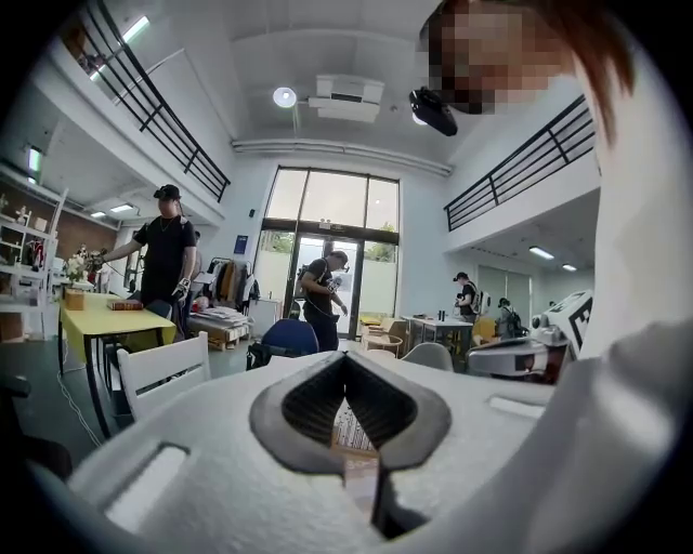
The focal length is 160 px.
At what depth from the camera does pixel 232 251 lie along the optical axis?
3.418 meters

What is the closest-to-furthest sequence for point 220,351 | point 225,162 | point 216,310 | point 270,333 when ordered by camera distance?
point 270,333, point 220,351, point 216,310, point 225,162

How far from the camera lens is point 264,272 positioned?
3771 mm

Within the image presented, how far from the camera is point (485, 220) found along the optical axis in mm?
2605

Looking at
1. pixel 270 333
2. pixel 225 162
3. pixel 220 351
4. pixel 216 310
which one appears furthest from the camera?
pixel 225 162

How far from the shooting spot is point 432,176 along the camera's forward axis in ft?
13.606

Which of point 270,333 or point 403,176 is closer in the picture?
point 270,333

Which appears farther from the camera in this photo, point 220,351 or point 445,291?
point 445,291

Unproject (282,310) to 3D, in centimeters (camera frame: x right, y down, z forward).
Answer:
(-148.7, 85.3, 360.7)

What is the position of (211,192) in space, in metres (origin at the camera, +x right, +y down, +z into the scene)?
(-3.315, -2.015, 3.112)

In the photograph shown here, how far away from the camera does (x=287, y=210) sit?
158.51 inches

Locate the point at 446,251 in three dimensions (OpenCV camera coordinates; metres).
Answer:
(2.585, -0.564, 3.798)

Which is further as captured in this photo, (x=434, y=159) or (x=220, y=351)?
(x=434, y=159)

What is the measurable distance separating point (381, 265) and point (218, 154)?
16.798 feet

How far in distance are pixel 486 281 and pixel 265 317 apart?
19.501ft

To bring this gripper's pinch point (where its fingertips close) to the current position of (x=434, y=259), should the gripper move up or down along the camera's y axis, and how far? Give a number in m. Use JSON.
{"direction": "up", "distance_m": 0.416}

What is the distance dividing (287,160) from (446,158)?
14.690 ft

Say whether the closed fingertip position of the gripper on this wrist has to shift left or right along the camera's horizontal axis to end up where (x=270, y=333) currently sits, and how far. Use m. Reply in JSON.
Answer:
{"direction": "left", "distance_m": 0.606}

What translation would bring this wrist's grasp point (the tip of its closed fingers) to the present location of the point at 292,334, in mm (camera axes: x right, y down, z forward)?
(-428, 434, 1102)

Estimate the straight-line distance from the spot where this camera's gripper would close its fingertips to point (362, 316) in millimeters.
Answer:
3844

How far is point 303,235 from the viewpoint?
393.2cm

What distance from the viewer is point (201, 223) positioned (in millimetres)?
3334

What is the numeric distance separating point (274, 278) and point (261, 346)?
2.949m

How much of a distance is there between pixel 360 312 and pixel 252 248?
2972 mm

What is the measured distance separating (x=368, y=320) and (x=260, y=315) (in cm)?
230.5

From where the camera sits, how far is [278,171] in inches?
163.77

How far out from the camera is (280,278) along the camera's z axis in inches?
149.09
